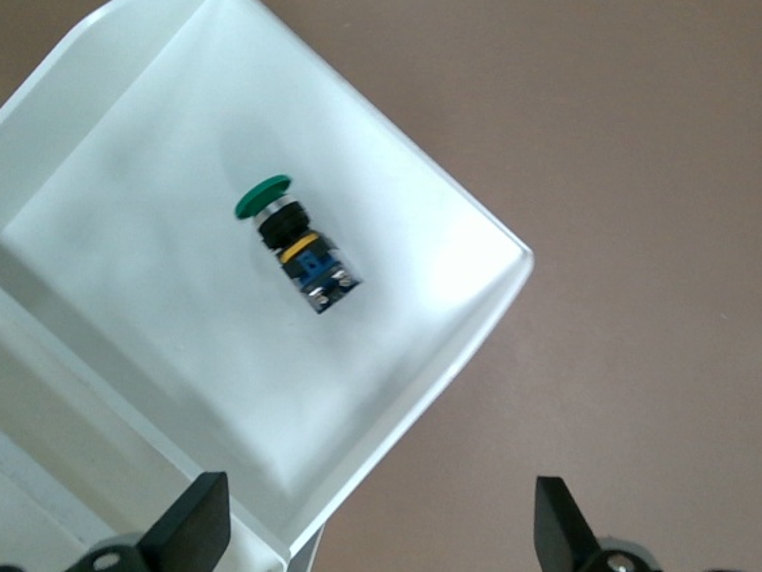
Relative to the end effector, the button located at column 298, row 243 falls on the left.
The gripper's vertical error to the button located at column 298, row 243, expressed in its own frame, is 7.5 centimetres up.
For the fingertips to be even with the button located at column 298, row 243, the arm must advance 13.6 centimetres.
